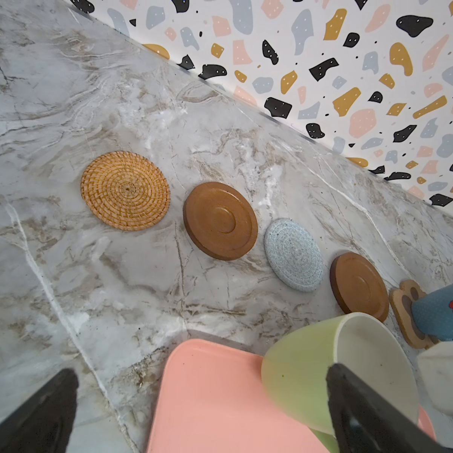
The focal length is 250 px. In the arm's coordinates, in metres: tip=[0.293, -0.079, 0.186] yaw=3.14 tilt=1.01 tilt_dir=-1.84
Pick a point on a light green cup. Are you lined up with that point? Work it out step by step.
Light green cup: at (301, 372)
Spot straight below the gripper: (125, 385)
Offset right in the picture ~ 0.120 m
Offset up in the picture ~ 0.007 m
Picture right, in the arm's axes = (cos(yaw), sin(yaw)) = (cos(3.14), sin(3.14)) = (-1.000, 0.002)
Picture up, in the arm's axes = (-sin(yaw), cos(yaw)) = (-0.002, -1.000)
Move = offset right * picture right + offset up * picture up = 0.120 * (-1.000, 0.002) + 0.007 * (-0.002, -1.000) = (-0.120, -0.007) m
New position = tip + move = (0.293, -0.079) + (-0.120, -0.007) = (0.173, -0.086) m
Distance to move = sqrt((-0.120)**2 + (-0.007)**2) = 0.120 m
Lined up (within 0.02 m)? 0.120 >= 0.02, so no
